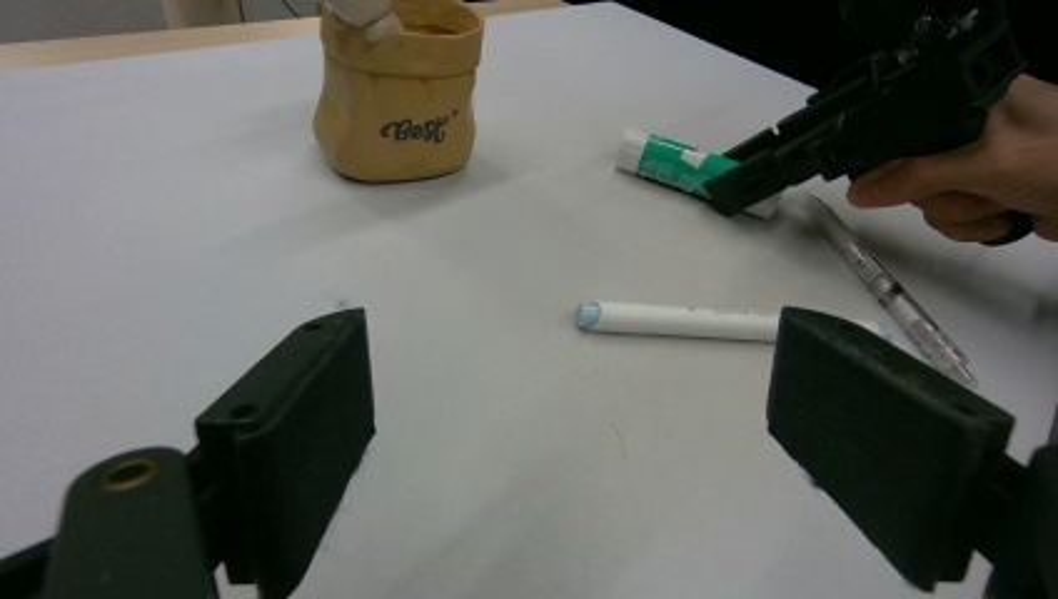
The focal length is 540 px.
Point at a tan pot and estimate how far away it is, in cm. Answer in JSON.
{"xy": [397, 88], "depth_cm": 24.7}
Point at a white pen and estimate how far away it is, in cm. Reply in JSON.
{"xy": [712, 320], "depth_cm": 22.8}
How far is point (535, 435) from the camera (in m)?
0.186
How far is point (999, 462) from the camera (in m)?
0.063
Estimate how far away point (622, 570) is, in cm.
15.7
